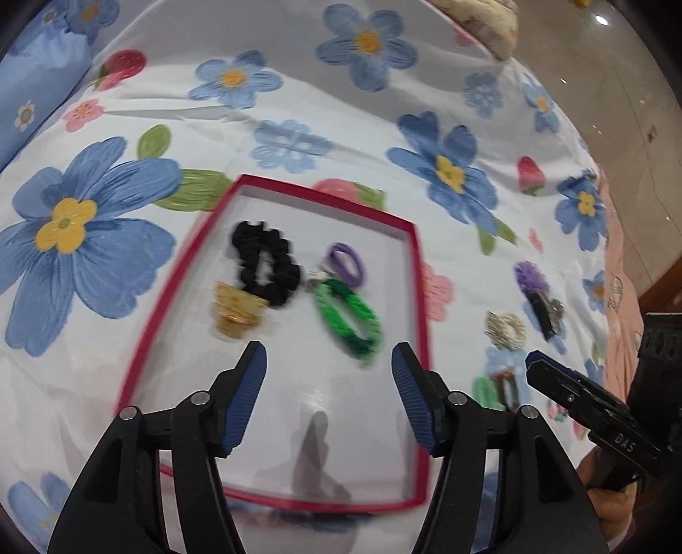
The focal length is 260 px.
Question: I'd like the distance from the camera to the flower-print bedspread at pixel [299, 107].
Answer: Seen from the camera, the flower-print bedspread at pixel [299, 107] lies at a depth of 35 centimetres.

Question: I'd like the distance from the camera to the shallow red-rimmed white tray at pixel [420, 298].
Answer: Seen from the camera, the shallow red-rimmed white tray at pixel [420, 298] lies at a depth of 24 centimetres.

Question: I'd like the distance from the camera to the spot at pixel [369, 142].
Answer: Seen from the camera, the spot at pixel [369, 142] lies at a depth of 39 centimetres.

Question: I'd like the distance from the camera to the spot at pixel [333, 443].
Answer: Seen from the camera, the spot at pixel [333, 443] lies at a depth of 17 centimetres.

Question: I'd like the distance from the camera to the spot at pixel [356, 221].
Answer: Seen from the camera, the spot at pixel [356, 221] lies at a depth of 30 centimetres.

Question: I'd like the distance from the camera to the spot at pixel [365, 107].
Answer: Seen from the camera, the spot at pixel [365, 107] lies at a depth of 39 centimetres.

